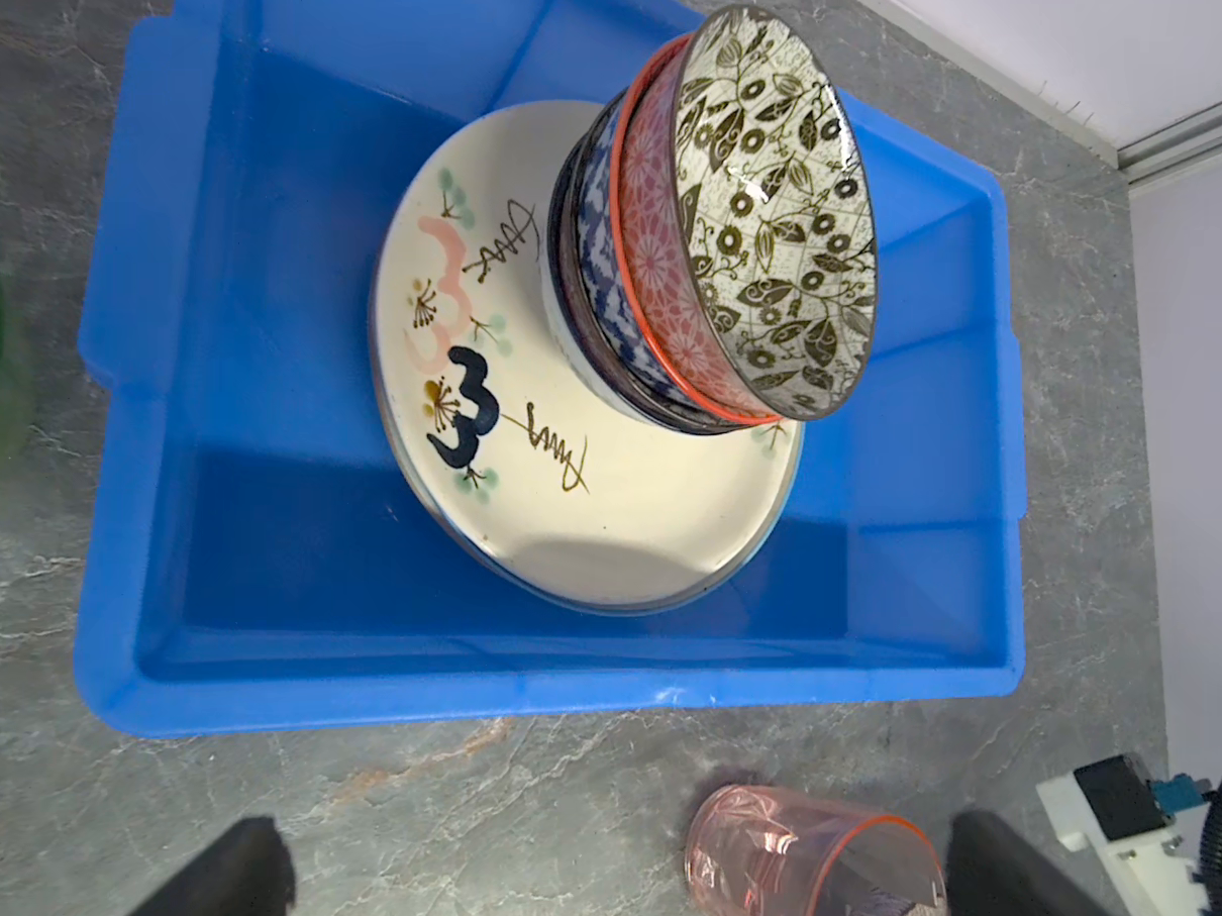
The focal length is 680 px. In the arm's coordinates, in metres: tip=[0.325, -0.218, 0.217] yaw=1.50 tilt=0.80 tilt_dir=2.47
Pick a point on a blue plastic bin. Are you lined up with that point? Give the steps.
Blue plastic bin: pixel (357, 695)
Spot straight below the gripper: (334, 691)
Gap right in the picture: about -0.011 m (measured parallel to the ground, though from here the point appears right of the landing spot)
Gap up in the picture: about 0.010 m
Picture right, in the arm's axes = (cos(yaw), sin(yaw)) = (cos(1.50), sin(1.50)) = (0.071, 0.997)
Picture up, in the arm's axes = (-sin(yaw), cos(yaw)) = (-0.997, 0.071)
Move = gap right * picture right + gap up * picture up = -0.011 * (0.071, 0.997) + 0.010 * (-0.997, 0.071) = (-0.011, -0.010) m
Goal = tip + move = (0.325, -0.218) + (-0.011, -0.010) = (0.314, -0.228) m
Distance to move = sqrt((-0.011)^2 + (-0.010)^2) = 0.015 m
Lined up (within 0.02 m)? 0.015 < 0.02, so yes
